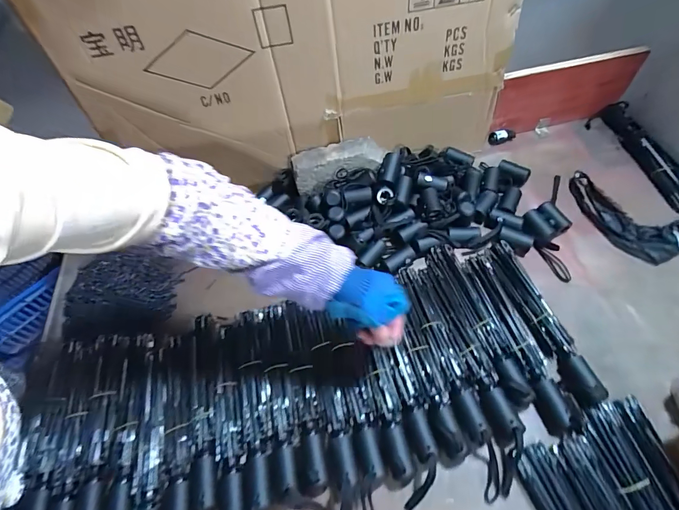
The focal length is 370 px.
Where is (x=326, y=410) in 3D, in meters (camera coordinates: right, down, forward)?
(-0.019, 0.220, 0.543)

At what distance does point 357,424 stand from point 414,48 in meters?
0.594

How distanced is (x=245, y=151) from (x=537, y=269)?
577 millimetres

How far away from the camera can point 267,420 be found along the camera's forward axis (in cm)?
54.1

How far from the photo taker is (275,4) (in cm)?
50.6

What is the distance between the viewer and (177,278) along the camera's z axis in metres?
0.712

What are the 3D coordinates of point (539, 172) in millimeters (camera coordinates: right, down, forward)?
(419, -175, 752)

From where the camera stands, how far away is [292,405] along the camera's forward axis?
54.8 centimetres

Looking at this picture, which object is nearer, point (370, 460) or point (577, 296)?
point (370, 460)

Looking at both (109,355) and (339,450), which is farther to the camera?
(109,355)

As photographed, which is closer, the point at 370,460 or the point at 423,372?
the point at 370,460

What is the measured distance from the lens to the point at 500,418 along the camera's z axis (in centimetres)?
51.3

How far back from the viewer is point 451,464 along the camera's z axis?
51.2cm

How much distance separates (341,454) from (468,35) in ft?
2.201

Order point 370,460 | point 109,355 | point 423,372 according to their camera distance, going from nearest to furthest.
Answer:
point 370,460, point 423,372, point 109,355

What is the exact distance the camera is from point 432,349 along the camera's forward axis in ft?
1.868

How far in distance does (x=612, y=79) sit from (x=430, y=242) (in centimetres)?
53.1

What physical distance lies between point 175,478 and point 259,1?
2.194 feet

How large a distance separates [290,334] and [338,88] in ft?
1.406

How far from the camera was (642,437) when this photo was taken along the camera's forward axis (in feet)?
1.635

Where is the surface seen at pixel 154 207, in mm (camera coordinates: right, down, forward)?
(-171, -45, 341)

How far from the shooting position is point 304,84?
608mm

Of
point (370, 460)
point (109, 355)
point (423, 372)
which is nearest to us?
point (370, 460)
